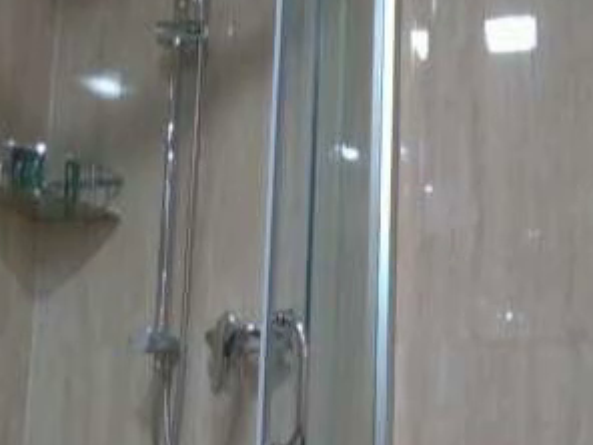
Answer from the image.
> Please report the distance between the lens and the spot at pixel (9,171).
150.3 cm
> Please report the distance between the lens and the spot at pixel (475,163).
131.7 cm
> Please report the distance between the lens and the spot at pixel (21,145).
152.3 cm
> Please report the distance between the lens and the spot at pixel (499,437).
118.6 cm
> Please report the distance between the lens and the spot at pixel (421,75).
139.9 cm
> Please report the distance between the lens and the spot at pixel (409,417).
125.9 cm
